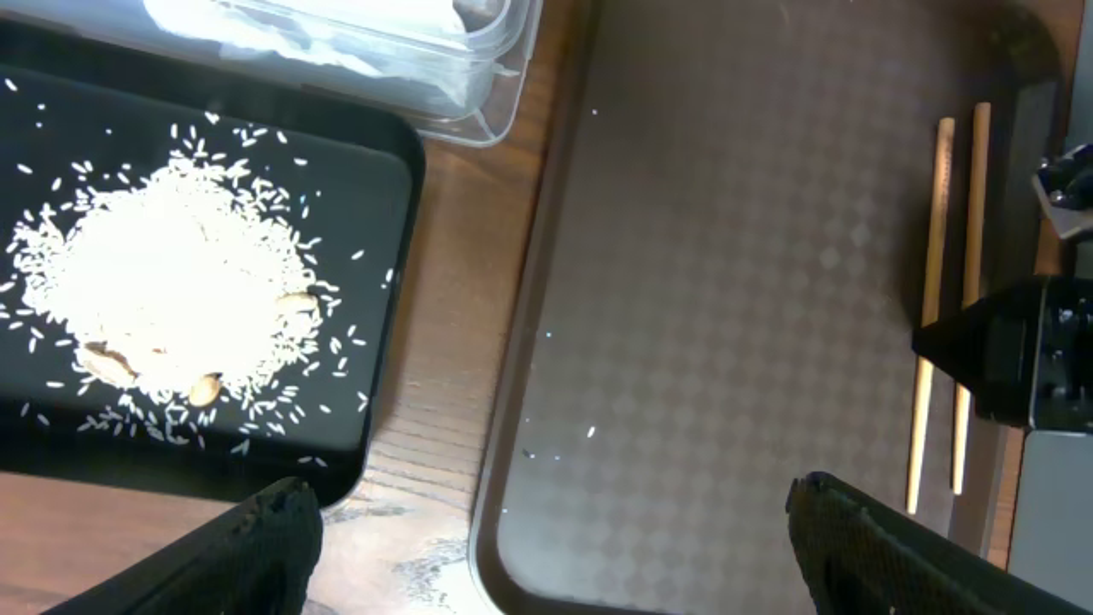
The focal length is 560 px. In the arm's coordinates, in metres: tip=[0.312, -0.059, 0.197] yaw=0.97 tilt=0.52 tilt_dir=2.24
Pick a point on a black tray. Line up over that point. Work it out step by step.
Black tray: pixel (115, 93)
Where the gripper would land: (484, 386)
Offset right in the picture ≈ -0.184 m
Offset up in the picture ≈ 0.147 m
Picture right, in the arm's axes = (cos(yaw), sin(yaw)) = (cos(0.97), sin(0.97)) = (0.565, 0.825)
Picture up, in the arm's axes = (-sin(yaw), cos(yaw)) = (-0.825, 0.565)
Move = offset right × picture right + offset up × picture up = -0.184 × (0.565, 0.825) + 0.147 × (-0.825, 0.565) = (-0.225, -0.069) m
Target = tip + move = (0.312, -0.059) + (-0.225, -0.069) = (0.087, -0.128) m
Distance to move = √((-0.225)² + (-0.069)²) = 0.235 m
Lined up to begin with (within 0.02 m)? 0.235 ≥ 0.02, so no
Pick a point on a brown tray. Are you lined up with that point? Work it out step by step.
Brown tray: pixel (707, 378)
Where the gripper would land: (484, 386)
Offset right in the picture ≈ 0.126 m
Offset up in the picture ≈ 0.004 m
Picture right, in the arm's axes = (cos(yaw), sin(yaw)) = (cos(0.97), sin(0.97)) = (0.565, 0.825)
Picture up, in the arm's axes = (-sin(yaw), cos(yaw)) = (-0.825, 0.565)
Move = offset right × picture right + offset up × picture up = 0.126 × (0.565, 0.825) + 0.004 × (-0.825, 0.565) = (0.068, 0.106) m
Target = tip + move = (0.312, -0.059) + (0.068, 0.106) = (0.380, 0.047) m
Distance to move = √(0.068² + 0.106²) = 0.126 m
Lined up (within 0.02 m)? 0.126 ≥ 0.02, so no
